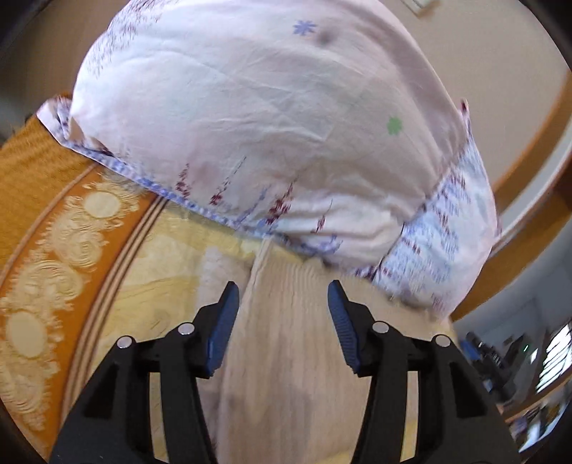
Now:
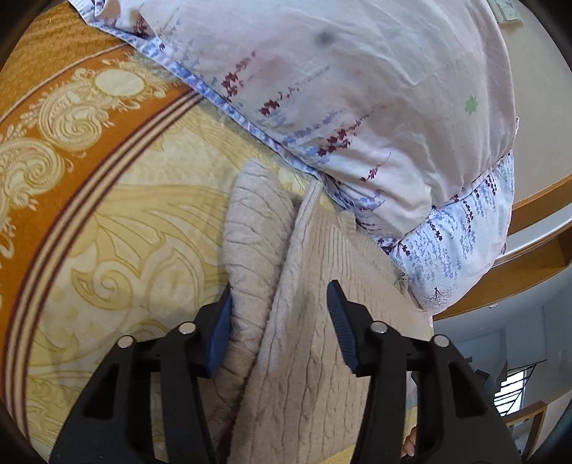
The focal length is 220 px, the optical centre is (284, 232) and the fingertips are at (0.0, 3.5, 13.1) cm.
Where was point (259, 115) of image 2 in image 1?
[211, 206]
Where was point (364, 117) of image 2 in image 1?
[293, 183]
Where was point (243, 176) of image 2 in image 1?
[206, 262]
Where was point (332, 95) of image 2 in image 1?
[257, 177]
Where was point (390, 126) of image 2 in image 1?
[321, 179]
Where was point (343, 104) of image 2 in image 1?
[270, 180]
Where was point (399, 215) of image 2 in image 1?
[362, 248]
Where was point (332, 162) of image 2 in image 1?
[280, 226]
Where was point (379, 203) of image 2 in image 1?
[337, 245]
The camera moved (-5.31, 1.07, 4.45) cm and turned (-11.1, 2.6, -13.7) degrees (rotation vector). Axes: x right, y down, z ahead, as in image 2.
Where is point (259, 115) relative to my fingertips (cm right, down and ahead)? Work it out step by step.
Same point in image 1: (211, 206)
Lens distortion: significant, but it mostly cancels in the depth
Corrected for the turn = (211, 206) rotated by (11.1, -2.6, 13.7) degrees = (210, 141)
Shift in x = 210 − 259 = -49 px
Pixels from centre = 210 − 284 = -74 px
Depth = (focal length × move right − pixels from centre × move ahead) ÷ shift = (220 × (-5.31) − (-74) × 4.45) ÷ (-49) = (-1168.2 − (-329.3)) ÷ (-49) = -838.9 ÷ (-49) = 17.1 cm
Right of the camera ≈ -2.2 cm
Down from the camera ≈ -10.2 cm
Offset = (right, down, depth) − fingertips = (-2.2, -10.2, 17.1) − (0.0, 3.5, 13.1) = (-2.2, -13.7, 4.0) cm
Between the fingers? no
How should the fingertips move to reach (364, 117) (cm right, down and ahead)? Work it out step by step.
Same point in image 1: (293, 183)
Lens distortion: too large to triangulate
Estimated depth ≈ 16.1 cm
Right of the camera ≈ 6.8 cm
Down from the camera ≈ -9.9 cm
Offset = (right, down, depth) − fingertips = (6.8, -9.9, 16.1) − (0.0, 3.5, 13.1) = (6.8, -13.4, 3.0) cm
Between the fingers? no
